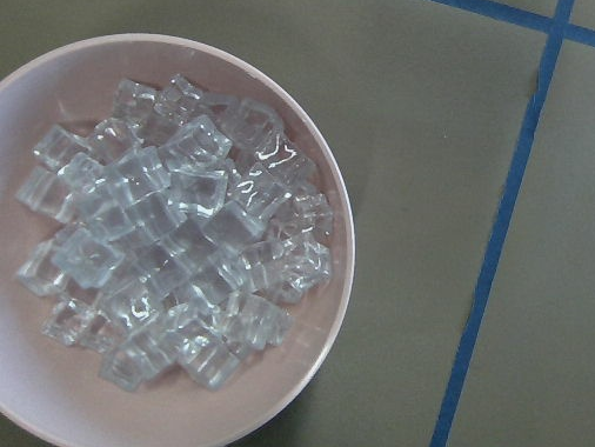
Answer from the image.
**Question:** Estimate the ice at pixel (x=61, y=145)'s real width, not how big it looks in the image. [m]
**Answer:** Approximately 0.023 metres.

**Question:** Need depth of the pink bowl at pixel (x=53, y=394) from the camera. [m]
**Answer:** Approximately 0.286 metres.

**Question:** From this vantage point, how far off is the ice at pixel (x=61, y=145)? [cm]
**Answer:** Approximately 29.7 centimetres.

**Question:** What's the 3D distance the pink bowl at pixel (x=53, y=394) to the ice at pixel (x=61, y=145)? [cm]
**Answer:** Approximately 13.2 centimetres.

